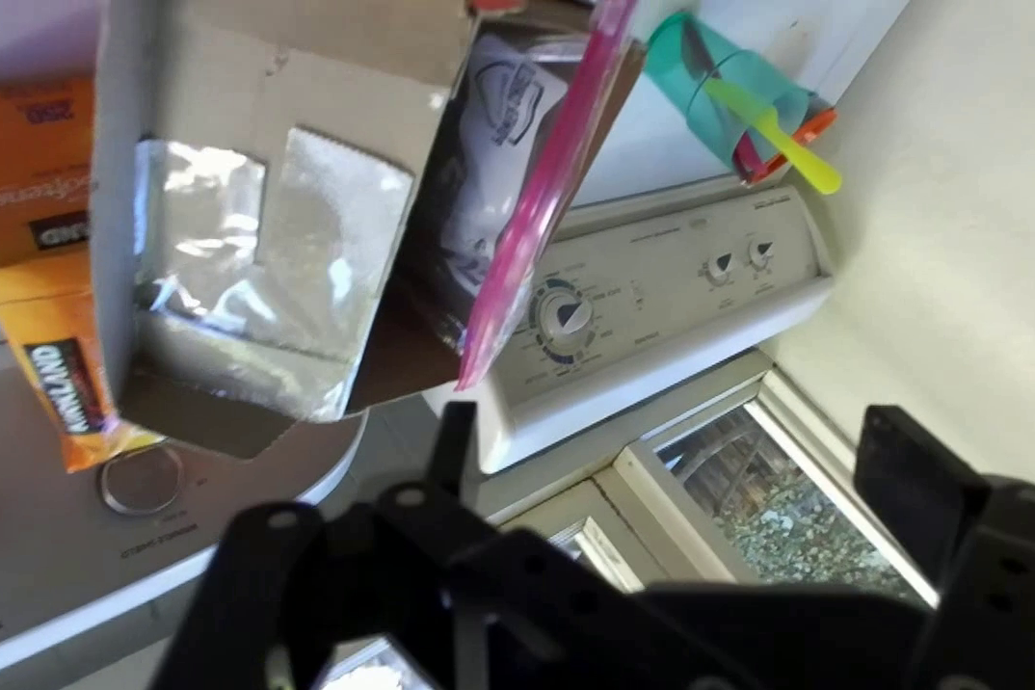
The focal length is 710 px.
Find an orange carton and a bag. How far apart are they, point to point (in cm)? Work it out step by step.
Orange carton: at (30, 182), depth ≈ 32.7 cm
Bag: at (537, 213), depth ≈ 31.3 cm
Difference across the image ≈ 23.5 cm
Depth difference = 32.7 − 31.3 = 1.4 cm
Straight-line distance = √(difference across the image² + depth difference²) = √(23.5² + 1.4²) = 23.5 cm
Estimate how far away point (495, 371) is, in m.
0.691
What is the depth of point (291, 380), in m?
0.355
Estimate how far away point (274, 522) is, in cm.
10.5
